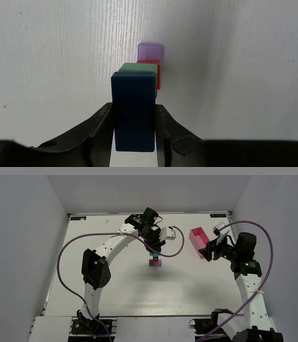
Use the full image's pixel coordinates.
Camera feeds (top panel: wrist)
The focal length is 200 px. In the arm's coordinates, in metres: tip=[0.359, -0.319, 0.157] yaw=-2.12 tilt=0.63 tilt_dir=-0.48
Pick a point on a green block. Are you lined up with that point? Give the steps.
Green block: pixel (138, 68)
Spot straight below the gripper: (134, 108)
Offset right in the image ≈ 0.002 m
Offset up in the image ≈ 0.028 m
Image right, in the arm's axes = (cos(yaw), sin(yaw)) = (cos(-2.12), sin(-2.12)) = (-0.522, -0.853)
Image up, in the arm's axes = (-sin(yaw), cos(yaw)) = (0.853, -0.522)
Move = offset right × image right + offset up × image up = 0.002 × (-0.522, -0.853) + 0.028 × (0.853, -0.522) = (0.023, -0.016) m
New position = tip + move = (0.359, -0.319) + (0.023, -0.016) = (0.382, -0.335) m
Length of the move = √(0.023² + (-0.016)²) = 0.028 m
Lined up (within 0.02 m)? 0.028 ≥ 0.02, so no
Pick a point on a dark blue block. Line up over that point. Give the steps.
Dark blue block: pixel (133, 114)
Spot straight below the gripper: (134, 108)
Offset right in the image ≈ 0.000 m
Offset up in the image ≈ -0.004 m
Image right, in the arm's axes = (cos(yaw), sin(yaw)) = (cos(-2.12), sin(-2.12)) = (-0.522, -0.853)
Image up, in the arm's axes = (-sin(yaw), cos(yaw)) = (0.853, -0.522)
Move = offset right × image right + offset up × image up = 0.000 × (-0.522, -0.853) + (-0.004) × (0.853, -0.522) = (-0.003, 0.002) m
New position = tip + move = (0.359, -0.319) + (-0.003, 0.002) = (0.356, -0.317) m
Length of the move = √((-0.003)² + 0.002²) = 0.004 m
Lined up before moving (within 0.02 m)? 0.004 < 0.02, so yes
